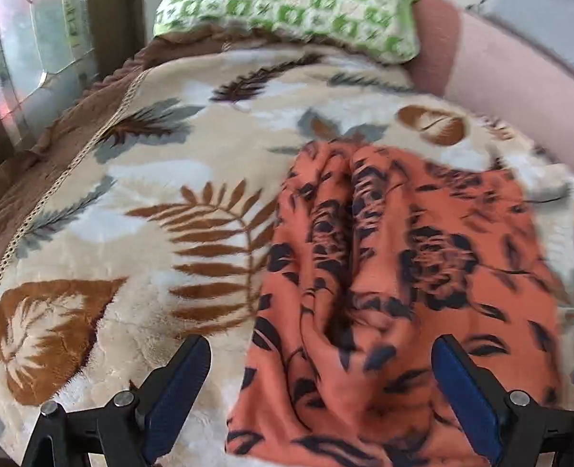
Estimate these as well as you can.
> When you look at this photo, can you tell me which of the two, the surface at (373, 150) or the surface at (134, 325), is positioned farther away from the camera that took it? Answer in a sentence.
I'd go with the surface at (373, 150).
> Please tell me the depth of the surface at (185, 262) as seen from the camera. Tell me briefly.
Looks like 0.214 m.
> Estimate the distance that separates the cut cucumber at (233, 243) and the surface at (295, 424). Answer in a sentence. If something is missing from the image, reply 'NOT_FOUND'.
NOT_FOUND
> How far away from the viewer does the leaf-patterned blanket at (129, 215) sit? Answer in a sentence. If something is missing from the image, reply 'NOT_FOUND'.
I'd estimate 0.238 m.
